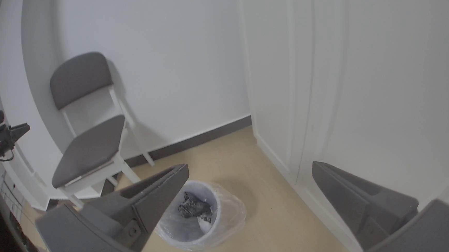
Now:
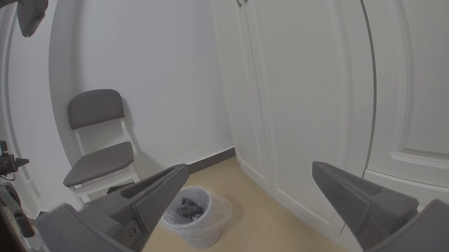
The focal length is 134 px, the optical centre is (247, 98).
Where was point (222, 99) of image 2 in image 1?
[238, 56]
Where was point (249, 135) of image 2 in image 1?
[277, 115]
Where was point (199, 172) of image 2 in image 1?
[208, 144]
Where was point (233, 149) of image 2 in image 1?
[249, 118]
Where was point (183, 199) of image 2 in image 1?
[186, 194]
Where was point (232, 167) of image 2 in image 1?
[246, 139]
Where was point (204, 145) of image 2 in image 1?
[214, 113]
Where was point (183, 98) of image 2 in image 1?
[186, 55]
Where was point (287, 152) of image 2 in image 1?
[342, 162]
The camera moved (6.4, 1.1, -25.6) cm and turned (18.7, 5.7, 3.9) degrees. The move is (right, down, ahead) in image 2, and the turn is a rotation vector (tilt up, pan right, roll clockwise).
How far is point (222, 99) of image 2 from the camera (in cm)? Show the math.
In image 1: (238, 56)
Lens distortion: small
Without the rotation = (238, 56) rotated by (-18.7, -5.7, -3.9) degrees = (224, 102)
Disparity in y = 102 - 99 = 3 px, too small to triangulate
Estimated depth ~ 110.2 cm
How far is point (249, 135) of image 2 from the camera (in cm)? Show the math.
In image 1: (277, 115)
Lens distortion: small
Without the rotation = (277, 115) rotated by (-18.7, -5.7, -3.9) degrees = (268, 160)
Disparity in y = 160 - 135 = 25 px
Pixels from centre = 160 - 98 = 62 px
Depth = (focal length * move down - pixels from centre * move ahead) / disparity = (134 * 1.1 - 62 * (-25.6)) / 25 = (147.4 - (-1587.2)) / 25 = 1734.6 / 25 = 69.4 cm
